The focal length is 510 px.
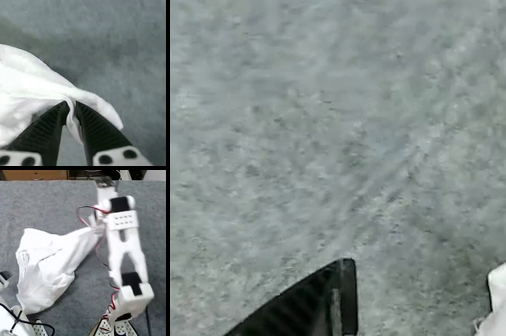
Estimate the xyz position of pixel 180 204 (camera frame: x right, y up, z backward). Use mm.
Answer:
(-53, -12, -180)

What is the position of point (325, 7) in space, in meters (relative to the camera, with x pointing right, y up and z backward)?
(-0.004, 0.052, -0.171)

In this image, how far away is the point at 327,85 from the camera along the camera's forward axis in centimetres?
17.3

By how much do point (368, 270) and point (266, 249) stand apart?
36 millimetres

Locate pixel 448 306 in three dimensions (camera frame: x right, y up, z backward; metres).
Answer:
(0.039, -0.048, -0.177)

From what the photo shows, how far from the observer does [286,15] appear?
0.17 meters

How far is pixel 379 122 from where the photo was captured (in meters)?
0.17

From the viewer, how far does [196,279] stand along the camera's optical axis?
0.597 feet

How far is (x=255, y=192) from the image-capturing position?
177mm

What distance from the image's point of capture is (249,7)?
0.17 metres

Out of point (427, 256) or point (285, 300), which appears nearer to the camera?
point (285, 300)

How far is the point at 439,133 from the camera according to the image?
0.566ft

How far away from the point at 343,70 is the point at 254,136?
0.122 feet

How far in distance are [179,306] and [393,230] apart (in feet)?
0.26

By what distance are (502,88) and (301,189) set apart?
0.248ft

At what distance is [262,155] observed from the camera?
0.18 meters

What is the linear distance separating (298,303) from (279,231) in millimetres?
66

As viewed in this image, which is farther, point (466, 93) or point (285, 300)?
point (466, 93)

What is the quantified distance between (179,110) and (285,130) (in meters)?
0.04

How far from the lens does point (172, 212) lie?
0.591ft

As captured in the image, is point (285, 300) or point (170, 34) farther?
point (170, 34)
